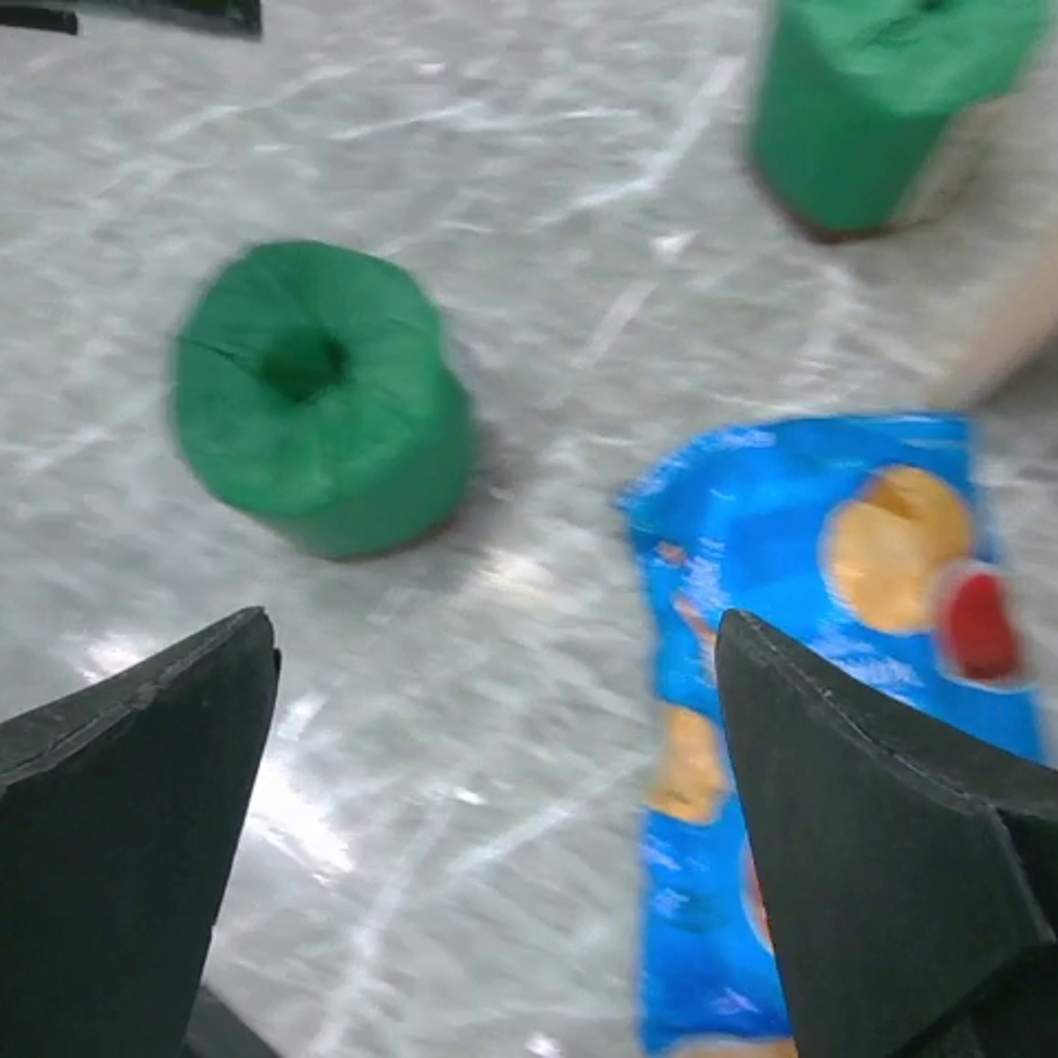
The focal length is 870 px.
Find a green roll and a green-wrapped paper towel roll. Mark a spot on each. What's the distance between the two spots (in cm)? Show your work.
Green roll: at (322, 413), depth: about 32.0 cm
Green-wrapped paper towel roll: at (882, 93), depth: about 34.4 cm
Gap across the image: about 25.5 cm
Depth gap = 34.4 - 32.0 = 2.4 cm
Total distance = sqrt(gap across the image^2 + depth gap^2) = sqrt(25.5^2 + 2.4^2) = 25.6 cm
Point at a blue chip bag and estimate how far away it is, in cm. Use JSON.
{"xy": [843, 530], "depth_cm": 36.8}
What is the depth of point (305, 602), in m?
0.417
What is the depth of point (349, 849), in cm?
38.8
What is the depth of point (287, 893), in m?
0.385
